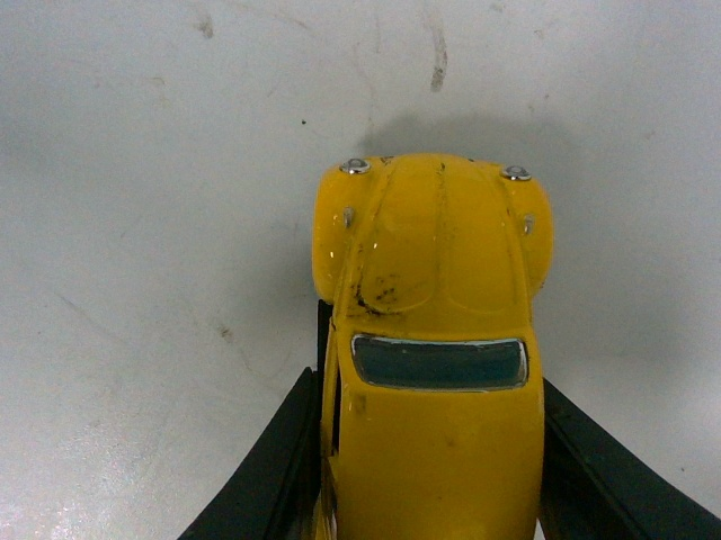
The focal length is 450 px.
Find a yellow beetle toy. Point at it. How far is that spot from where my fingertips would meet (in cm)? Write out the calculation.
Where the fingertips would meet: pixel (396, 376), depth: about 10.0 cm
Yellow beetle toy: pixel (434, 338), depth: about 7.7 cm
Ahead = object depth - fingertip depth = 7.7 - 10.0 = -2.3 cm
Right of the fingertips: about 0.5 cm
Down from the fingertips: about -1.2 cm
Distance = sqrt(ahead^2 + right^2 + down^2) = sqrt((-2.3)^2 + 0.5^2 + (-1.2)^2) = 2.6 cm
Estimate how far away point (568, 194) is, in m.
0.112
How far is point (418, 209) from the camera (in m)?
0.078
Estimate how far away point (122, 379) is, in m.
0.103
